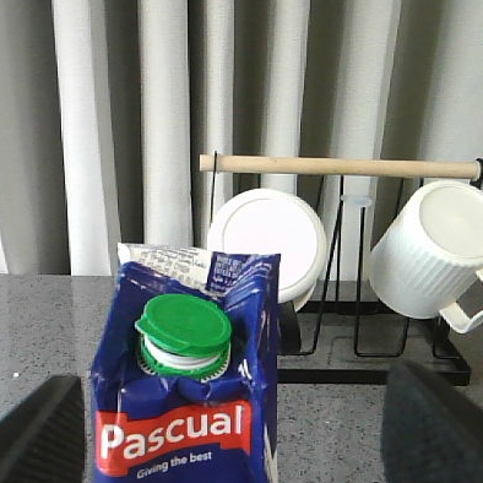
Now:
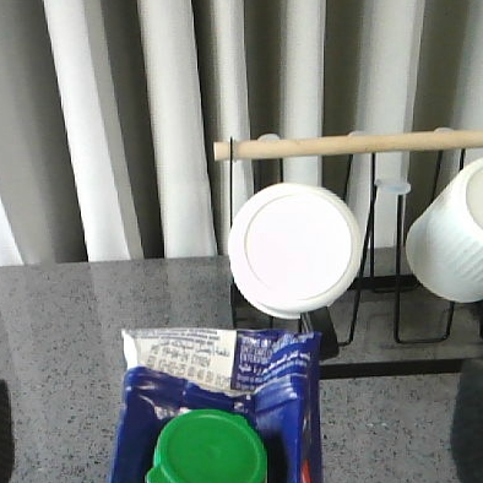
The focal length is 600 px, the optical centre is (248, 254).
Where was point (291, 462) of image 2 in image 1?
[250, 332]
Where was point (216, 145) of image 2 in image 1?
[201, 157]
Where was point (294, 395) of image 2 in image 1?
[257, 290]
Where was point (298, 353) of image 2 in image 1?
[262, 263]
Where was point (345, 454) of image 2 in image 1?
[301, 444]
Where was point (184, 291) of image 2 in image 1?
hidden
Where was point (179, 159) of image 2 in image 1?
[166, 182]
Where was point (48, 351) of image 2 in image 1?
[26, 345]
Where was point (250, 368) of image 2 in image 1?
[222, 279]
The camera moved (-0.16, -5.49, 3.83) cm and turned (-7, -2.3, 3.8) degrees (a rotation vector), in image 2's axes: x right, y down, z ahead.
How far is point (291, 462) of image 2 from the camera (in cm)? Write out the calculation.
Same point in image 1: (250, 332)
Lens distortion: small
Corrected for the turn = (250, 332) rotated by (7, 2.3, -3.8) degrees = (277, 257)
Shift in y = 257 - 462 = -205 px
Pixels from centre = 257 - 254 = 3 px
Depth = (focal length * move down - pixels from centre * move ahead) / shift = (600 * (-5.49) - 3 * 3.83) / (-205) = (-3294 - 11.49) / (-205) = -3305.49 / (-205) = 16.1 cm
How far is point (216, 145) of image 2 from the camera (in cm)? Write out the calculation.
Same point in image 1: (201, 157)
Lens distortion: small
Corrected for the turn = (201, 157) rotated by (7, 2.3, -3.8) degrees = (215, 83)
Shift in y = 83 - 145 = -62 px
Pixels from centre = 83 - 254 = -171 px
Depth = (focal length * move down - pixels from centre * move ahead) / shift = (600 * (-5.49) - (-171) * 3.83) / (-62) = (-3294 - (-654.93)) / (-62) = -2639.07 / (-62) = 42.6 cm
